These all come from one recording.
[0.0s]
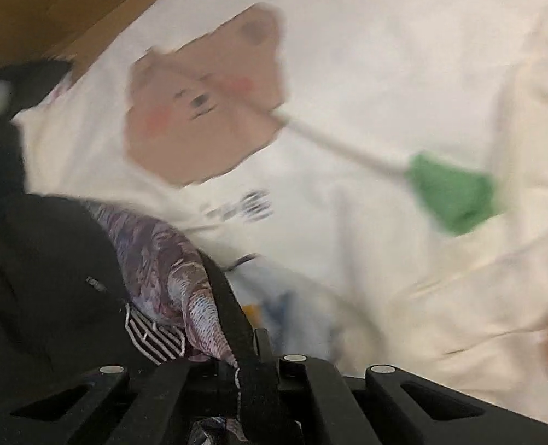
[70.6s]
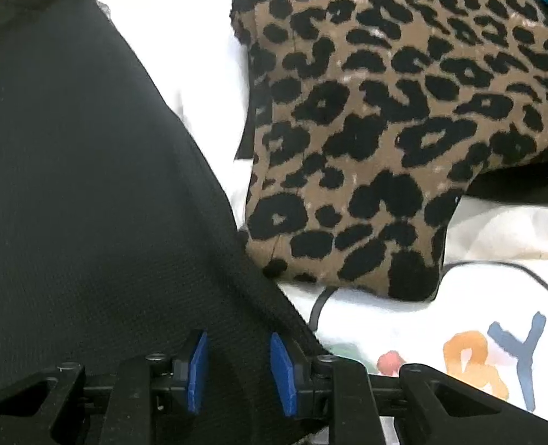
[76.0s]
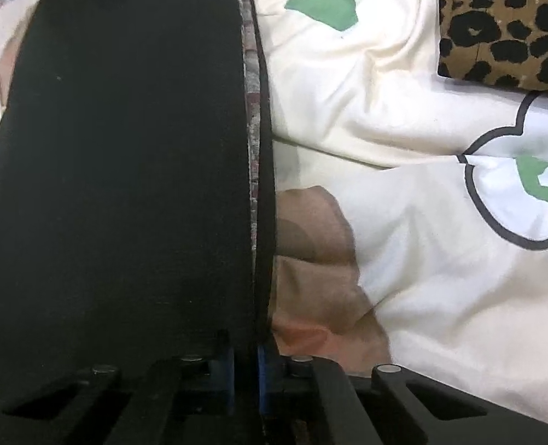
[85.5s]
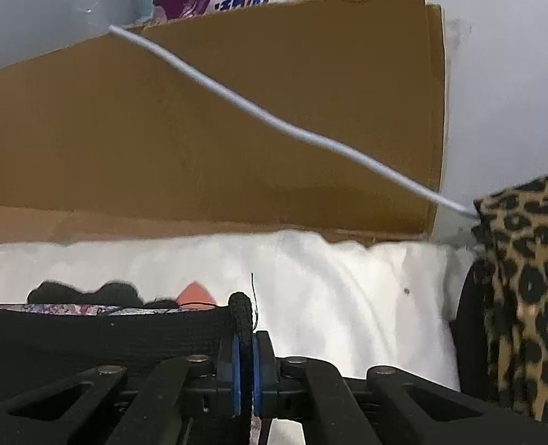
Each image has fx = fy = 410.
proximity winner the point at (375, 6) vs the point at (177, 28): The point at (375, 6).
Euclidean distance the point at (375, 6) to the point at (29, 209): 552 millimeters.
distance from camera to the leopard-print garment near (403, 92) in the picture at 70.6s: 177 millimeters.
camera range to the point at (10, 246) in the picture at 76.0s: 232 millimeters.
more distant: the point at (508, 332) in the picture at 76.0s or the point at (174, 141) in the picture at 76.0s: The point at (174, 141) in the picture at 76.0s.
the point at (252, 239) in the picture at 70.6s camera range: 177 millimeters.
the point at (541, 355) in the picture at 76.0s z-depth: 135 millimeters.
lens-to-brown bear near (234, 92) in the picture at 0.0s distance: 351 millimeters.
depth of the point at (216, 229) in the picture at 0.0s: 327 millimeters.
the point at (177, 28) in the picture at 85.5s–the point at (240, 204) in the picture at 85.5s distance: 186 millimeters.
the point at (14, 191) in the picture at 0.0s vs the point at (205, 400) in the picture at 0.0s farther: The point at (14, 191) in the picture at 0.0s.
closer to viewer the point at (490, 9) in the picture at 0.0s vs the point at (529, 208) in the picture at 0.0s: The point at (529, 208) in the picture at 0.0s.
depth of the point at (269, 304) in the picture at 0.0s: 282 millimeters.
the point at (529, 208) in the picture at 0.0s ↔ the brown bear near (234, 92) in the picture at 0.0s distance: 258 millimeters.
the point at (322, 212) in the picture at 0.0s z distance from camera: 278 millimeters.
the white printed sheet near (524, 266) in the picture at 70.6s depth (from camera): 180 millimeters.
